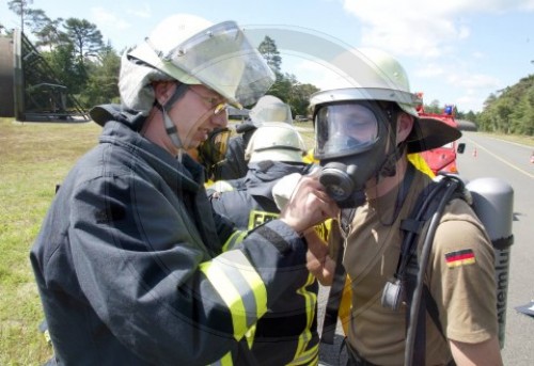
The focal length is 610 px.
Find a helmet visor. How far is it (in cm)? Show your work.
Position in the image: (223, 63)
Edges: (147, 41), (271, 84)
Apparent span = √((271 - 147)² + (84 - 41)²) = 131 px
Real span ≈ 27.5 cm
Depth = focal length × real span / apparent span = 610 × 27.5 / 131 = 128.1 cm
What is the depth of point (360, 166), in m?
1.343
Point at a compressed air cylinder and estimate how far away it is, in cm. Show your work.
Position in the image: (498, 232)
Edges: (491, 178), (502, 347)
Apparent span = √((502 - 491)² + (347 - 178)²) = 169 px
Real span ≈ 39.4 cm
Depth = focal length × real span / apparent span = 610 × 39.4 / 169 = 142.2 cm
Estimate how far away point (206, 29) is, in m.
1.254
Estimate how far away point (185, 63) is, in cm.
124.8
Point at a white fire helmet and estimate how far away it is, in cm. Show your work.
Position in the image: (194, 62)
Edges: (121, 63), (265, 62)
Apparent span = √((265 - 121)² + (63 - 62)²) = 144 px
Real span ≈ 29.8 cm
Depth = focal length × real span / apparent span = 610 × 29.8 / 144 = 126.2 cm
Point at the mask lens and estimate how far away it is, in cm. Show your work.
Position in the image: (345, 129)
Edges: (317, 136), (377, 121)
Apparent span = √((377 - 317)² + (136 - 121)²) = 62 px
Real span ≈ 13.8 cm
Depth = focal length × real span / apparent span = 610 × 13.8 / 62 = 135.8 cm
